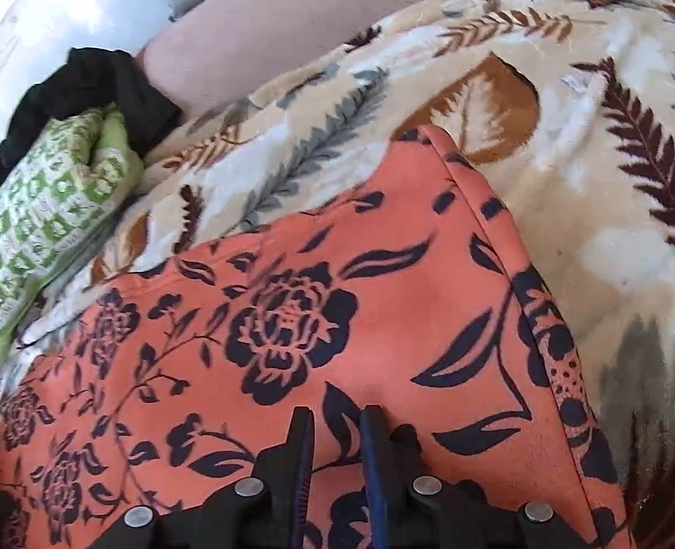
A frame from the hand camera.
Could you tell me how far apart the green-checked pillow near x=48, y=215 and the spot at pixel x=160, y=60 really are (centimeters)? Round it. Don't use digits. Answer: Twenty-eight centimetres
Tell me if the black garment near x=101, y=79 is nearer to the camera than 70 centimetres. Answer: Yes
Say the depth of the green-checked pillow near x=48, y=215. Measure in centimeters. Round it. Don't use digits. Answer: Thirty-eight centimetres
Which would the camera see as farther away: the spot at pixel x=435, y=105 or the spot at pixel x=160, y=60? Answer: The spot at pixel x=160, y=60
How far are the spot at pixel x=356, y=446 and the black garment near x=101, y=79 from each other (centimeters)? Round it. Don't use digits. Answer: Sixty-four centimetres
